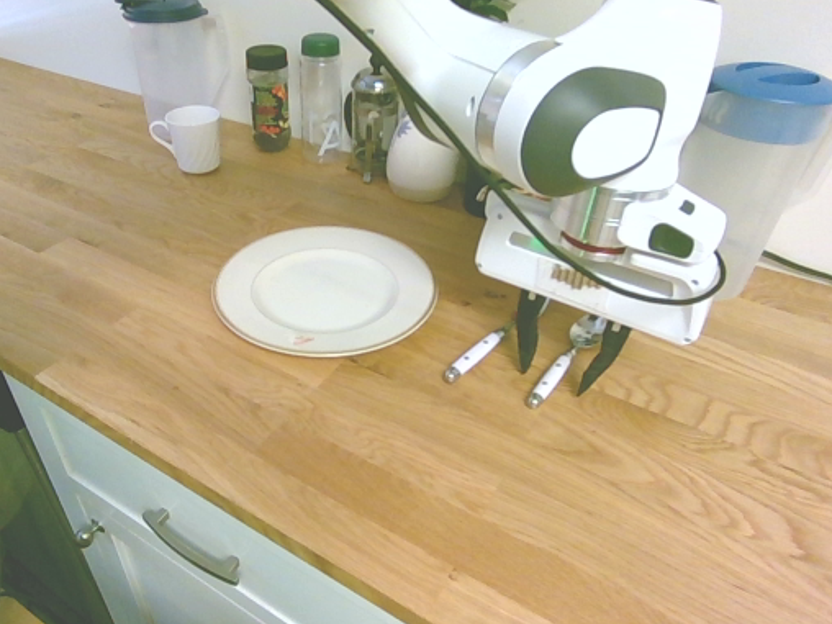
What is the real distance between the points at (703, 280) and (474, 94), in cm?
22.3
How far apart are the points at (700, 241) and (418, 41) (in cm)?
24.6
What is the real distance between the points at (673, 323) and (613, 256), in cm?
7.2
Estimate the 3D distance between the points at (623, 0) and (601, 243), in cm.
16.9
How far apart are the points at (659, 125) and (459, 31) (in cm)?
15.0
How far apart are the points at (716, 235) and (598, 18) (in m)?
0.18
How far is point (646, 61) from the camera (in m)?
0.41
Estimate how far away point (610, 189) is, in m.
0.47
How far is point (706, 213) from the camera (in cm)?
49.0
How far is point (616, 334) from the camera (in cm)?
56.1
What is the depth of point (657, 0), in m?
0.40
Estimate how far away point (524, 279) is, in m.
0.58
